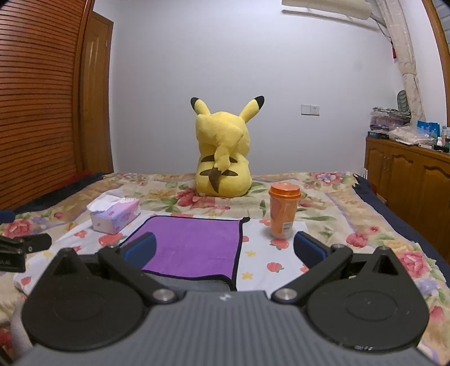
open gripper how much for the orange cup?
(a) 10 centimeters
(b) 7 centimeters
(c) 16 centimeters
-> (b)
How far does the bed sheet @ [335, 215] lie from the point of view of this shot?
(a) 45 centimeters
(b) 65 centimeters
(c) 138 centimeters
(d) 95 centimeters
-> (b)
